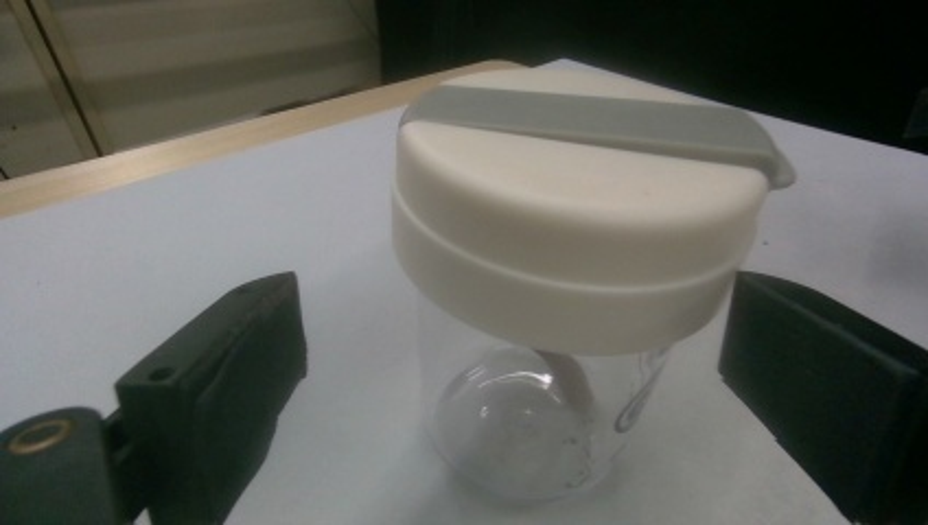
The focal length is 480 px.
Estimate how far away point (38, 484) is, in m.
0.050
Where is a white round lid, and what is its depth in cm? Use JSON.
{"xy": [581, 187], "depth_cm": 8.3}
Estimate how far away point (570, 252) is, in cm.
8.1
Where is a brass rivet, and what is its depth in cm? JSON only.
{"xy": [47, 432], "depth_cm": 5.7}
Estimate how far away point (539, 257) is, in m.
0.082
